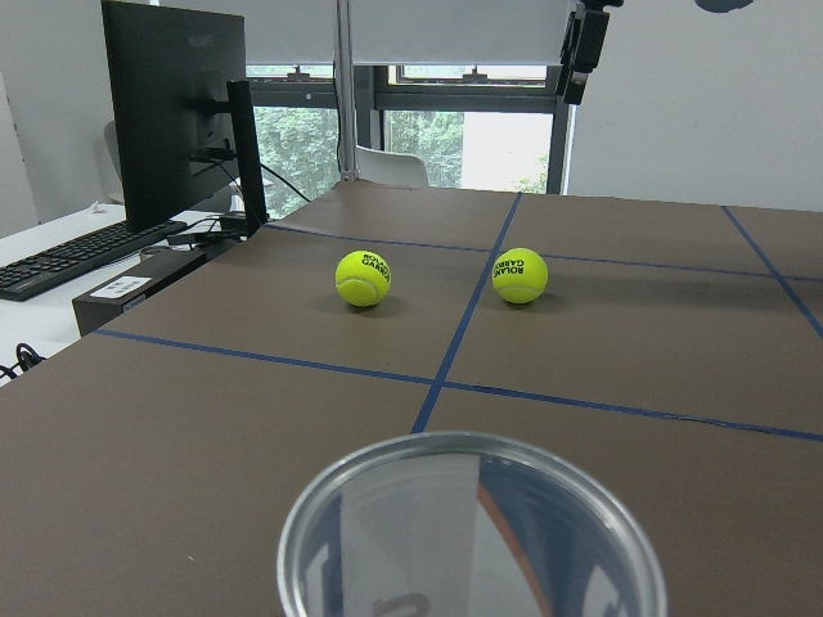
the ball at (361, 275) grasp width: 6.5 cm
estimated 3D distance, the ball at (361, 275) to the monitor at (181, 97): 51.3 cm
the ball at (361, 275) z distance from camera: 70.8 cm
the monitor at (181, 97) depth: 97.2 cm
